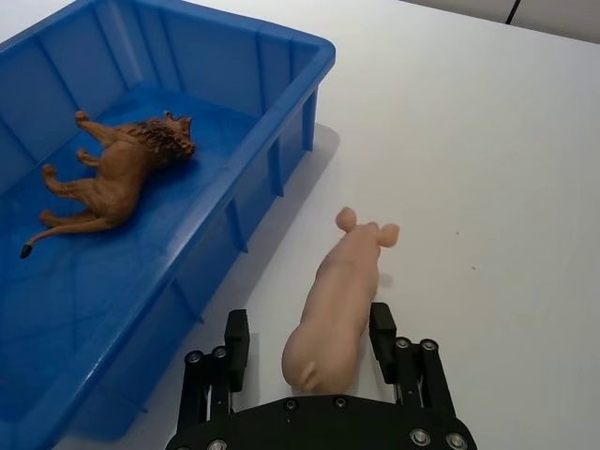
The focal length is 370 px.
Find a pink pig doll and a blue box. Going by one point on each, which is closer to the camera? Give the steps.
Pink pig doll: pixel (339, 295), depth ≈ 15.8 cm
Blue box: pixel (272, 159), depth ≈ 21.3 cm
Compare the depths: 15.8 < 21.3
Closer to the camera: pink pig doll
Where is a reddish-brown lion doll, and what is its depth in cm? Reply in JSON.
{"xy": [116, 172], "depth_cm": 22.0}
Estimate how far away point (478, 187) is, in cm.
25.7
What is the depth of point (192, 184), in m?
0.255
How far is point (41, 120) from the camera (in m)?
0.244
